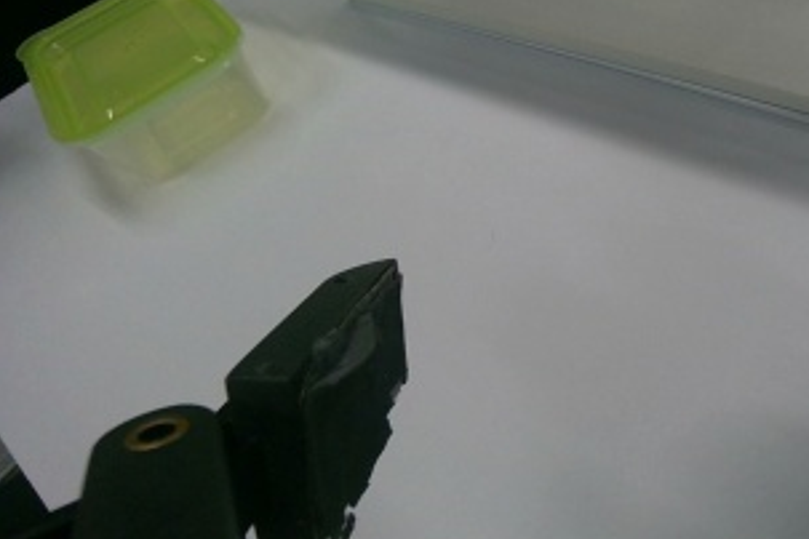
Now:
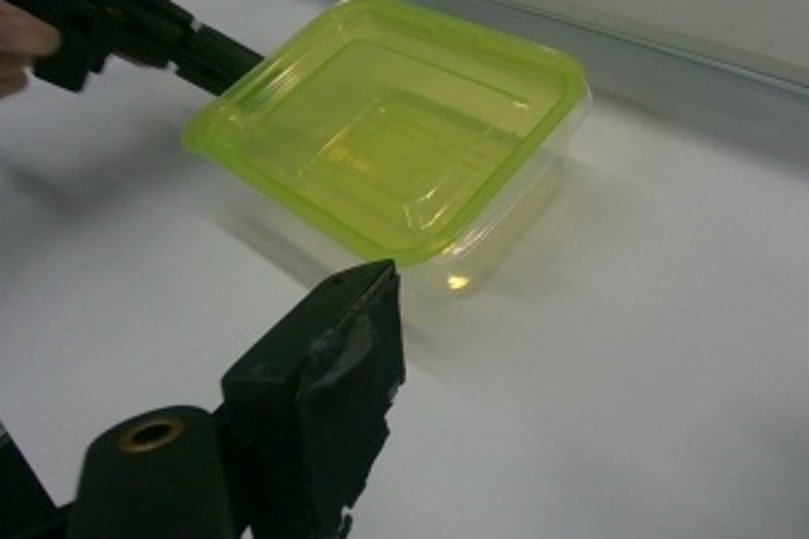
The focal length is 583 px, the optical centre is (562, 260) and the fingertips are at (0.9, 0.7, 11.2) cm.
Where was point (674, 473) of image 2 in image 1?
[654, 481]
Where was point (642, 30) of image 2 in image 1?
[619, 55]
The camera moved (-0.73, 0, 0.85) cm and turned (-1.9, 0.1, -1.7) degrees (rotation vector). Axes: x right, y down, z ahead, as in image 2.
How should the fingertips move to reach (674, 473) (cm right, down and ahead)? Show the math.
Same point in image 1: (654, 481)
Lens distortion: small
Corrected for the turn = (654, 481) rotated by (1.9, -0.1, 1.7) degrees = (646, 462)
Shift in x = 646 - 674 = -28 px
Pixels from centre = 646 - 562 = 84 px
Depth = (focal length · move right - pixels from centre · move ahead) / shift = (583 · (-0.73) - 84 · 0.85) / (-28) = (-425.59 - 71.4) / (-28) = -496.99 / (-28) = 17.7 cm
Right of the camera = (x - centre x) · depth / focal length = (674 - 562) · 17.7 / 583 = 3.4 cm
Down from the camera = (y - centre y) · depth / focal length = (473 - 260) · 17.7 / 583 = 6.5 cm
From the fingertips = (right, down, depth) - fingertips = (3.4, 6.5, 17.7) - (0.9, 0.7, 11.2) = (2.5, 5.8, 6.5) cm
Between the fingers? no
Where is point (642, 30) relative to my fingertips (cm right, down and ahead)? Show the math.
Same point in image 1: (619, 55)
Lens distortion: small
Corrected for the turn = (619, 55) rotated by (1.9, -0.1, 1.7) degrees = (625, 35)
Shift in x = 625 - 642 = -17 px
Pixels from centre = 625 - 562 = 63 px
Depth = (focal length · move right - pixels from centre · move ahead) / shift = (583 · (-0.73) - 63 · 0.85) / (-17) = (-425.59 - 53.55) / (-17) = -479.14 / (-17) = 28.2 cm
Right of the camera = (x - centre x) · depth / focal length = (642 - 562) · 28.2 / 583 = 3.9 cm
Down from the camera = (y - centre y) · depth / focal length = (30 - 260) · 28.2 / 583 = -11.1 cm
From the fingertips = (right, down, depth) - fingertips = (3.9, -11.1, 28.2) - (0.9, 0.7, 11.2) = (3.0, -11.8, 17.0) cm
Between the fingers? no
